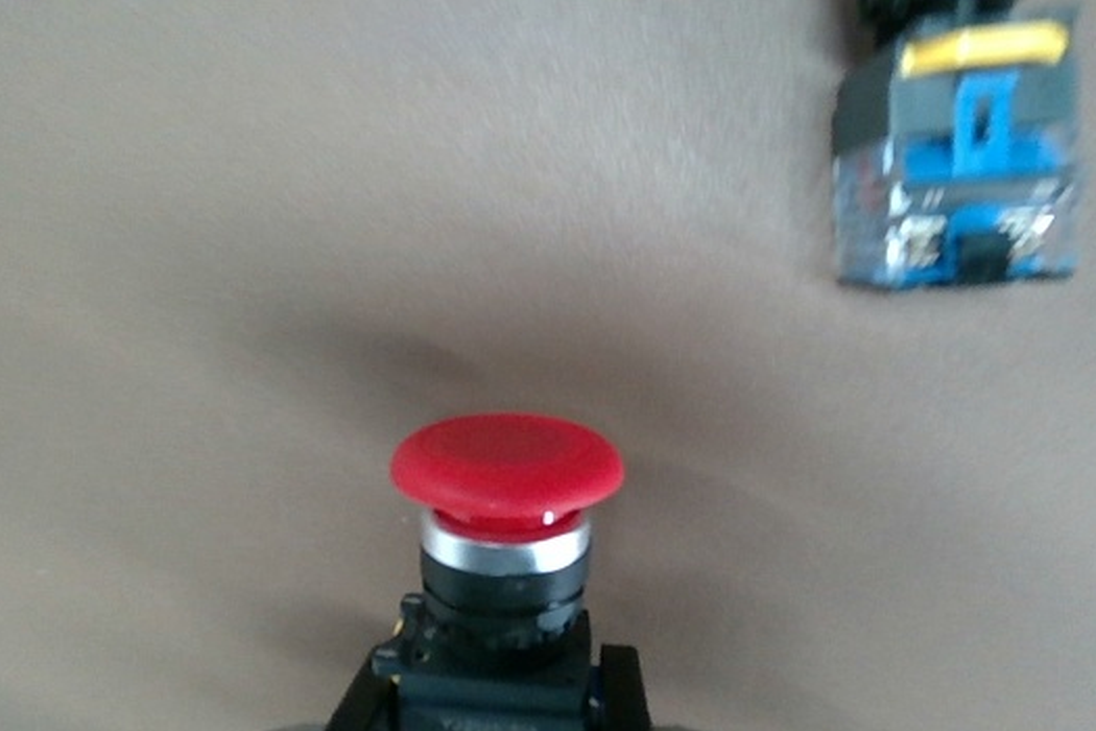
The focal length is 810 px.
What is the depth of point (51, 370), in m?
0.18
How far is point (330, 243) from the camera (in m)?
0.17
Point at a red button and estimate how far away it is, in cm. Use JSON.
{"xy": [506, 477], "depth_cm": 12.8}
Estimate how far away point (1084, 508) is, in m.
0.17
